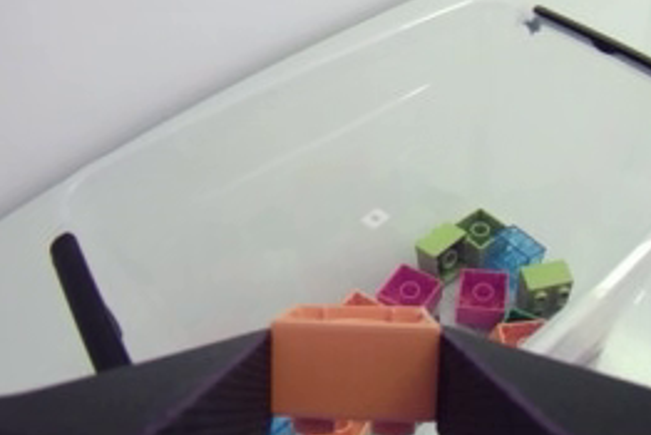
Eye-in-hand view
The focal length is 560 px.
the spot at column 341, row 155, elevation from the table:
0.122 m
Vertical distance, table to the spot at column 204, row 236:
0.118 m
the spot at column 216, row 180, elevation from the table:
0.144 m
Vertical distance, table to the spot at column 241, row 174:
0.141 m
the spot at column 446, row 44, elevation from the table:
0.160 m
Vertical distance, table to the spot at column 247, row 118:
0.167 m
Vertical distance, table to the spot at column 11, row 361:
0.000 m
